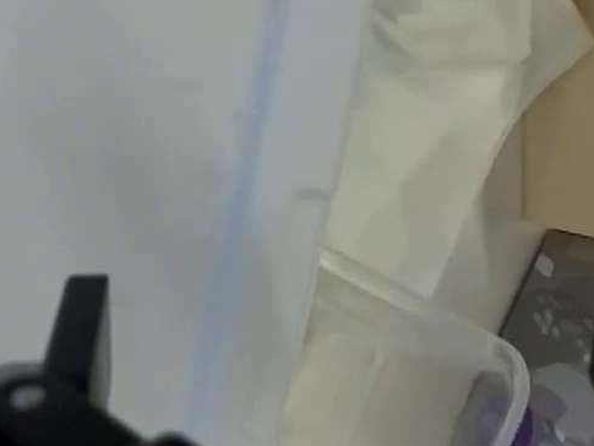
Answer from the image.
Query: Is the point at (479, 81) less than 90 cm away from where the picture was taken?
Result: yes
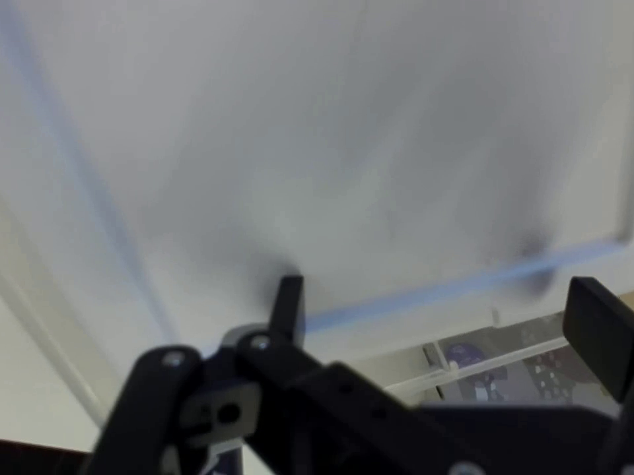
Query: Is the point at (13, 31) less than 7.8 cm away from where the picture was taken?
Result: no
